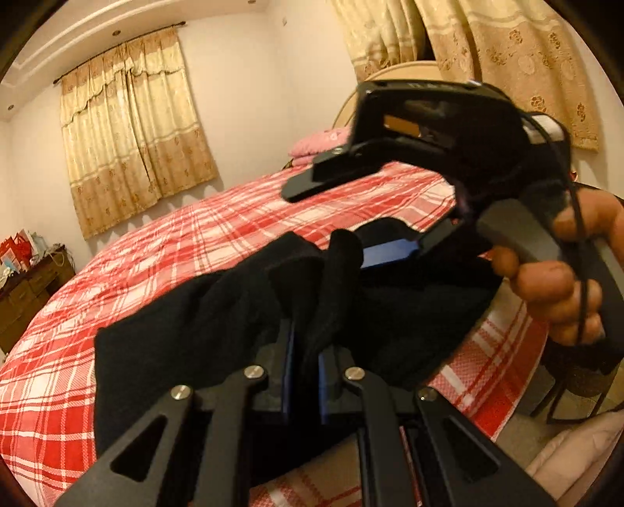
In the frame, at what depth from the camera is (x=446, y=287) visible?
6.12 inches

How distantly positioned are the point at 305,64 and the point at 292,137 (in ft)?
2.68

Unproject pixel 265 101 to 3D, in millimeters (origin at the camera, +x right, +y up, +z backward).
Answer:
(-403, 1679, -1993)

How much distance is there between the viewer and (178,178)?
6.098 ft

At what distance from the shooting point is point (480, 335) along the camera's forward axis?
5.14 inches

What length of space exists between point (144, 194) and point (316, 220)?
2058 millimetres

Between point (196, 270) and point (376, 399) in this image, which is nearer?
point (376, 399)

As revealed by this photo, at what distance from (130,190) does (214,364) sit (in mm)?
2291

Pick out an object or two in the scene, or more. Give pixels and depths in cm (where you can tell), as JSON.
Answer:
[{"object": "brown dresser", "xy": [27, 296]}, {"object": "dark chair", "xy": [577, 382]}, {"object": "red-and-white plaid bed", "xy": [187, 242], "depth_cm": 46.5}, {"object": "pink pillow", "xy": [316, 144], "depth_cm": 131.5}]

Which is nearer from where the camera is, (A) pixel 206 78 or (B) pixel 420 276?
(B) pixel 420 276

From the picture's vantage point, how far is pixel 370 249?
0.561ft

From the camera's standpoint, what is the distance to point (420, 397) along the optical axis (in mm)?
63

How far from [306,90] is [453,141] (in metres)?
2.34

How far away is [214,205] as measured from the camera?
0.90 metres

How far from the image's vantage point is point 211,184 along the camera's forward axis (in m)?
2.07

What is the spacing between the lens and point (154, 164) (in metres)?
1.70

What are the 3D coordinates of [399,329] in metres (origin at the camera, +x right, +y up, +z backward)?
(0.059, -0.039, -0.136)

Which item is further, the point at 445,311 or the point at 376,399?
the point at 445,311
